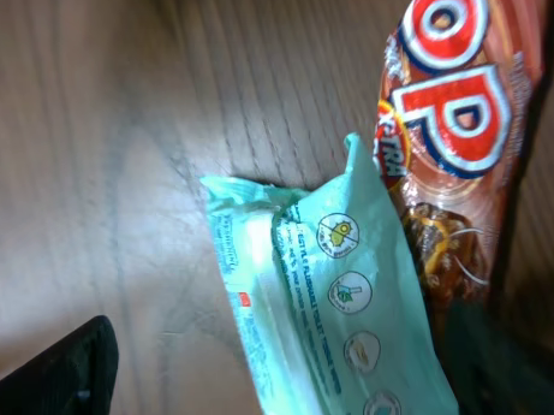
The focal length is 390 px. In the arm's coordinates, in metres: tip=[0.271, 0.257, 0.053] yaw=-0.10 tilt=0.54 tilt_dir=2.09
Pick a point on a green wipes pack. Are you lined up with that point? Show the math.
Green wipes pack: pixel (317, 272)
Spot straight below the gripper: (292, 317)
Offset right in the picture ≈ 0.008 m
Offset up in the picture ≈ 0.014 m
Picture right, in the arm's axes = (cos(yaw), sin(yaw)) = (cos(-0.10), sin(-0.10)) = (0.995, -0.100)
Picture up, in the arm's axes = (-sin(yaw), cos(yaw)) = (0.100, 0.995)
Move = offset right × picture right + offset up × picture up = 0.008 × (0.995, -0.100) + 0.014 × (0.100, 0.995) = (0.009, 0.013) m
New position = tip + move = (0.271, 0.257) + (0.009, 0.013) = (0.280, 0.270) m
Length of the move = √(0.009² + 0.013²) = 0.016 m
Lined up (within 0.02 m)? 0.016 < 0.02, so yes
